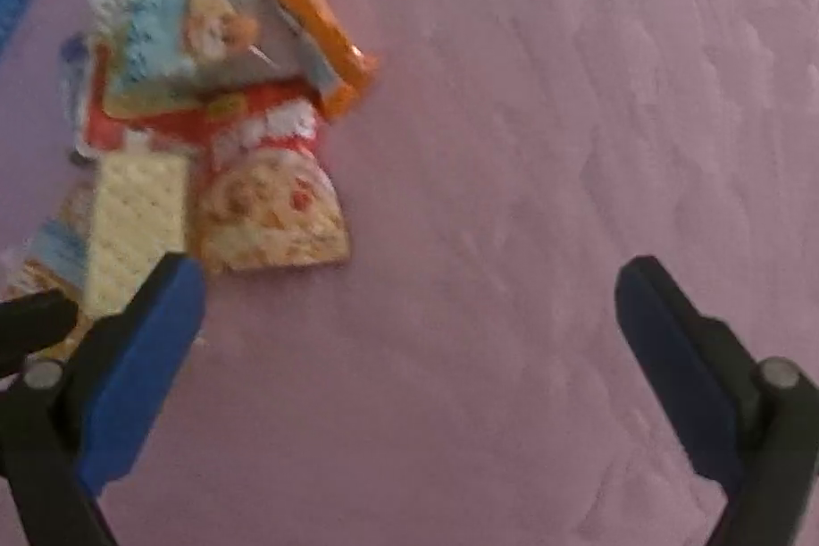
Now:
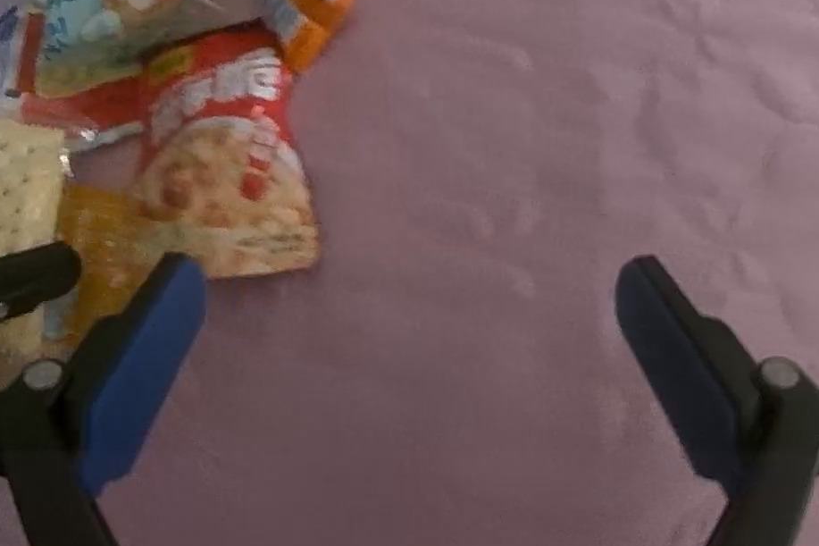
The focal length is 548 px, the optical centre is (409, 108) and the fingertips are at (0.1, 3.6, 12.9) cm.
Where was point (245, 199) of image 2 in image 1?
[294, 210]
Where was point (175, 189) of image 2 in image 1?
[240, 202]
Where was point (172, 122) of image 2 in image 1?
[233, 151]
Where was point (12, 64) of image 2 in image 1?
[86, 86]
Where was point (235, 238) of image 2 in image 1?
[288, 237]
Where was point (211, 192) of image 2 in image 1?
[268, 204]
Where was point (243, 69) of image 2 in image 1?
[288, 113]
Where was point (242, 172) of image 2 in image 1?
[292, 191]
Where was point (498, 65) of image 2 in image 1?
[489, 128]
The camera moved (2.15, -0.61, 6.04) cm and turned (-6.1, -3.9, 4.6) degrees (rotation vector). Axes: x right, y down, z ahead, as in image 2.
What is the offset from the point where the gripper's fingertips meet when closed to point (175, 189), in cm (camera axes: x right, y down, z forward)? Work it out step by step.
Same point in image 1: (240, 202)
Lens distortion: too large to triangulate
Depth ≈ 15.9 cm
Right of the camera ≈ -7.3 cm
Down from the camera ≈ 2.6 cm
From the fingertips = (right, down, depth) − fingertips = (-7.3, 2.6, 15.9) − (0.1, 3.6, 12.9) = (-7.4, -1.0, 3.0) cm
If I closed now, would that point be between the fingertips? no
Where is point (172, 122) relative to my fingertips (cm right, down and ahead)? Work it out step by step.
Same point in image 1: (233, 151)
Lens distortion: too large to triangulate
Depth ≈ 17.3 cm
Right of the camera ≈ -8.0 cm
Down from the camera ≈ 0.5 cm
From the fingertips = (right, down, depth) − fingertips = (-8.0, 0.5, 17.3) − (0.1, 3.6, 12.9) = (-8.1, -3.1, 4.4) cm
If I closed now, would that point be between the fingertips? no
